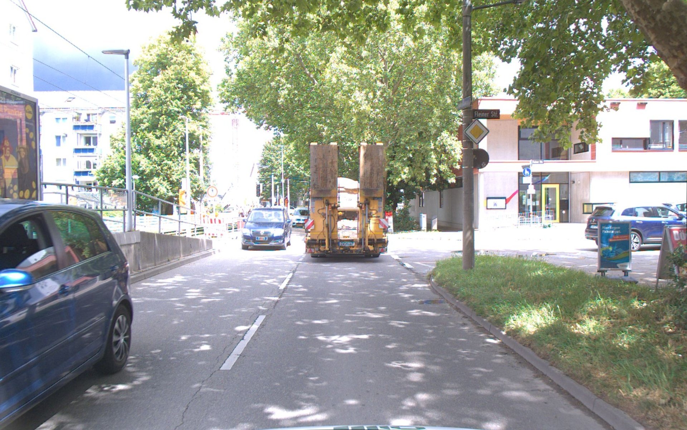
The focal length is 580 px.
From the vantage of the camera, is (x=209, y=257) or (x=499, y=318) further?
(x=209, y=257)

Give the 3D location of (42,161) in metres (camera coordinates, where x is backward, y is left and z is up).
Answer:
(-9.16, 4.87, 0.76)

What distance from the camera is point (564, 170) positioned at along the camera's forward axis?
120 feet

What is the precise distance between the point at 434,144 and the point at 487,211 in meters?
7.89

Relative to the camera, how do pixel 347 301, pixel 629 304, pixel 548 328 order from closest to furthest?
pixel 548 328 < pixel 629 304 < pixel 347 301

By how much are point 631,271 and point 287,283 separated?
786 cm

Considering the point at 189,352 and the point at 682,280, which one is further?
the point at 682,280

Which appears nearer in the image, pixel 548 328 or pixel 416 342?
pixel 548 328

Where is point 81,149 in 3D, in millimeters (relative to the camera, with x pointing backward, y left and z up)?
(-72936, 33738, 7387)

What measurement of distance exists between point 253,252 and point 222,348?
15209mm

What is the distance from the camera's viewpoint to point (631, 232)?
446 inches

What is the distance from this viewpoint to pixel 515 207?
130ft

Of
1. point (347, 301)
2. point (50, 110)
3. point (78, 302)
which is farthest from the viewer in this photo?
point (50, 110)

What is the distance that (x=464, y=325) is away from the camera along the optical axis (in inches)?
312

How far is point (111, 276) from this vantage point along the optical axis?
201 inches

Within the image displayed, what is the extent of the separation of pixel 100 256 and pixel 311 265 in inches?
461

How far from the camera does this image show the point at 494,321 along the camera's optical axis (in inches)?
298

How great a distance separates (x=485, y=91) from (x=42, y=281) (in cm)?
3571

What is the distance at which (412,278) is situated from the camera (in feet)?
43.9

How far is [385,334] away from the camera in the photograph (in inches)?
292

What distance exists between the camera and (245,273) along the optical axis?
14.2 metres

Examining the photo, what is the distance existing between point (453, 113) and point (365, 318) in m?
30.4

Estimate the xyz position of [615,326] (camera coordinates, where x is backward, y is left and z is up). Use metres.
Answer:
(-6.07, -2.80, -1.15)
